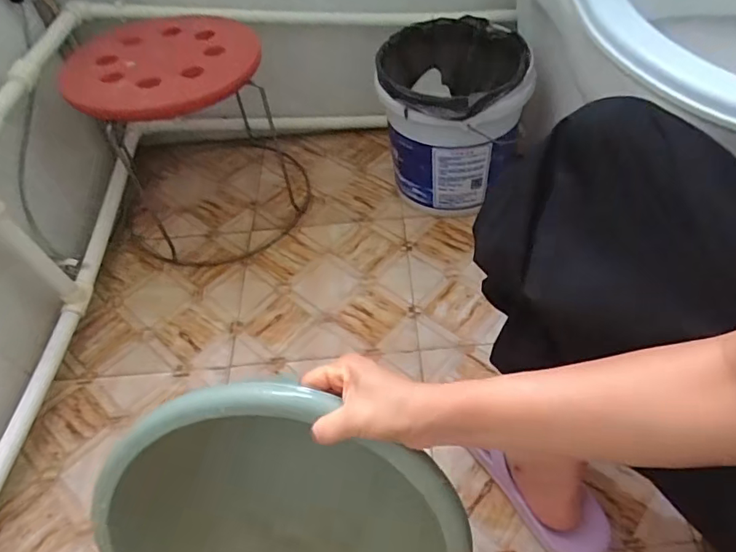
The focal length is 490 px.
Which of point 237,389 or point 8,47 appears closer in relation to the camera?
point 237,389

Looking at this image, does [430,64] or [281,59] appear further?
[281,59]

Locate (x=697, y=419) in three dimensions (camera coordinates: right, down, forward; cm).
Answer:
(21.9, 9.5, 31.5)

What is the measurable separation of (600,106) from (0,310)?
81.4 cm

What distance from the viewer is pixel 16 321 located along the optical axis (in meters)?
0.760

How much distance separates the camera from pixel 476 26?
83.6 cm

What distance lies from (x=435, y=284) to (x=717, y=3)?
0.546 meters

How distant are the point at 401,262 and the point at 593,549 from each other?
514 mm

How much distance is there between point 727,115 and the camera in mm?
445

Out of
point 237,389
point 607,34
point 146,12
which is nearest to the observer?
point 237,389

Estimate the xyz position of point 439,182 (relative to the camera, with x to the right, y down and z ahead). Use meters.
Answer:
(0.129, -0.167, 0.872)

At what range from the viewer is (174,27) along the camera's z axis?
0.825 m

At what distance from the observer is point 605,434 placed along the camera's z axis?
0.339 metres

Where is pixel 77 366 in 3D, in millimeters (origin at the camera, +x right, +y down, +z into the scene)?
(-451, 141, 788)

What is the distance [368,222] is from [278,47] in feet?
1.347

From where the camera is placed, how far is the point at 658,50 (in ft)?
1.660

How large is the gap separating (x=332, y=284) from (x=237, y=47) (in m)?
0.404

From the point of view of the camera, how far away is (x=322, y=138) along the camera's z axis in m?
1.100

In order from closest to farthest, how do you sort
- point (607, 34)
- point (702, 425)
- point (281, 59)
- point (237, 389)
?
point (702, 425)
point (237, 389)
point (607, 34)
point (281, 59)

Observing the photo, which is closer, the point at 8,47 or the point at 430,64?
the point at 8,47

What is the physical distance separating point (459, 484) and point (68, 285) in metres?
0.648

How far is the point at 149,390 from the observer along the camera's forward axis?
0.756m

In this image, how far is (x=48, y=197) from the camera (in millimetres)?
860
